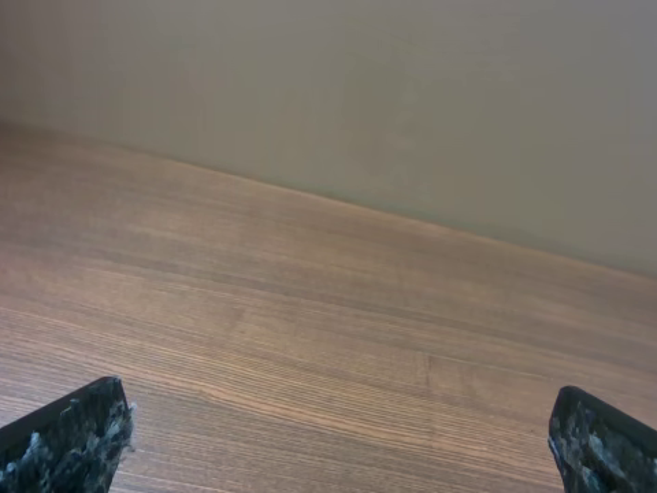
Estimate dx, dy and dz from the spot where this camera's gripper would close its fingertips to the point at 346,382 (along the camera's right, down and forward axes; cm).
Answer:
(1.1, 6.9, 23.8)

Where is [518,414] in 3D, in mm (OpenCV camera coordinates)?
(148, 131, 339)

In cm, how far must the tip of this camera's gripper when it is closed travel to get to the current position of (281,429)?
21.4

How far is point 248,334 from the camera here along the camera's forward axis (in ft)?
1.178

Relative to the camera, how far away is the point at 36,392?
0.277 meters

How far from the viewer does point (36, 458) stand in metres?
0.070

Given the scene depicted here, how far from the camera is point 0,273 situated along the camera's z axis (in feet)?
1.193

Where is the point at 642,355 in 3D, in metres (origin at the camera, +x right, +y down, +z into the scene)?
(0.326, 0.113, 0.444)

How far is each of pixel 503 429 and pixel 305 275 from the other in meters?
0.225

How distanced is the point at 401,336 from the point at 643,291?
40.4 cm

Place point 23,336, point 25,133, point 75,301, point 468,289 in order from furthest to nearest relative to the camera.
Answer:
point 25,133, point 468,289, point 75,301, point 23,336

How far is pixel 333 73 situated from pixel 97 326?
40.3 centimetres

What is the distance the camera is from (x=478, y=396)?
1.139ft

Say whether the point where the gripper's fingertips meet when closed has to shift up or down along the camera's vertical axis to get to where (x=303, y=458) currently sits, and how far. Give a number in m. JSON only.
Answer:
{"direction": "down", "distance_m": 0.096}

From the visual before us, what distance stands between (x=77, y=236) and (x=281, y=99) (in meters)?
0.301

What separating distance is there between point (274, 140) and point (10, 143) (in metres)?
0.336

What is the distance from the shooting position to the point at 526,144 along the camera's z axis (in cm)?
57.1

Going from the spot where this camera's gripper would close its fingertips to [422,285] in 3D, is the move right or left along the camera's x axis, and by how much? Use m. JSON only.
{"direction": "right", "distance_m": 0.099}

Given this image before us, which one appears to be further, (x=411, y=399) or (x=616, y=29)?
(x=616, y=29)

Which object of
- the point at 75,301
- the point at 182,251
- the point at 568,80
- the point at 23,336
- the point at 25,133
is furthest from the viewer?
the point at 25,133

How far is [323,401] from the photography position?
0.314 meters

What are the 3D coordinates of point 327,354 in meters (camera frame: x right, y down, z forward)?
(0.000, 0.087, 0.358)

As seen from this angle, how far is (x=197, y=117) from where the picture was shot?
616mm

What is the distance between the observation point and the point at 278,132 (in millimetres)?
610

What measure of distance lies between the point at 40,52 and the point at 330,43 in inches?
15.36

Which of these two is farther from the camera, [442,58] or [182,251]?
[442,58]
